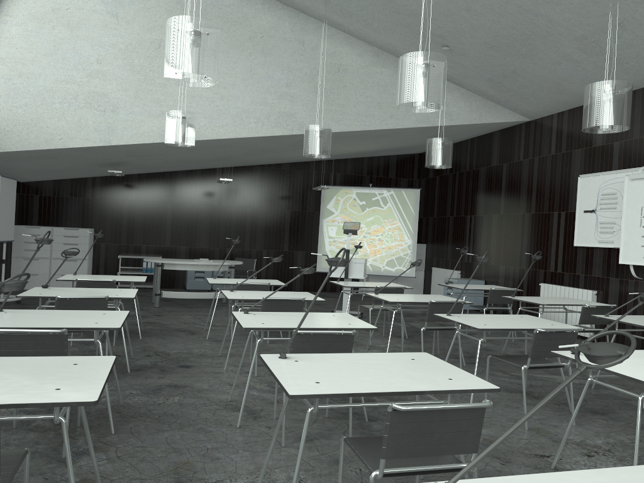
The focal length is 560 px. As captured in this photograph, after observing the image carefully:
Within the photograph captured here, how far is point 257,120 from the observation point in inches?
306

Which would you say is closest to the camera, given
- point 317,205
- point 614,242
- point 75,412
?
point 75,412

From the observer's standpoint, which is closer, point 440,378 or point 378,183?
point 440,378

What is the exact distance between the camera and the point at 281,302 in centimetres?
487

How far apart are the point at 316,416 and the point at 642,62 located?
551 cm

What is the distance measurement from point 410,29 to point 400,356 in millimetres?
5752

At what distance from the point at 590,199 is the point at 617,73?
1.65 meters

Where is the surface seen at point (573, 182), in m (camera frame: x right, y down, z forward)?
(3.57, -0.84, 7.92)

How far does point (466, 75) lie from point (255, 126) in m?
3.19

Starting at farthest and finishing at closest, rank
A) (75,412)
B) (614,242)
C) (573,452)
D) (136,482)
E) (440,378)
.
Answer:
1. (614,242)
2. (75,412)
3. (573,452)
4. (136,482)
5. (440,378)

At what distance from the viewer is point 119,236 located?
436 inches

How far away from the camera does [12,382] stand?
206 cm

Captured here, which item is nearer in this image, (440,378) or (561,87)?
(440,378)

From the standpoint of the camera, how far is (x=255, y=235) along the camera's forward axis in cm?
1181

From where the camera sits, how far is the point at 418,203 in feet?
36.7

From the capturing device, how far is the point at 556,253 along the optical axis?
8174 millimetres

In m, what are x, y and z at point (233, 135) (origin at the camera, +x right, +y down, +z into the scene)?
(-1.22, -1.46, 7.67)

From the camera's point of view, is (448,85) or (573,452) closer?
(573,452)

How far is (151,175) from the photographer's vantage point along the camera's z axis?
11226 mm

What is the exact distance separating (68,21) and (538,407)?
7614 mm

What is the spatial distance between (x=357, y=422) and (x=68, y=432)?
71.6 inches

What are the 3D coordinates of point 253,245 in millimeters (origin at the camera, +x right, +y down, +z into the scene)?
(-1444, 87, 11803)

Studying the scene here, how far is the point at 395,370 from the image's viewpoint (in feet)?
8.37
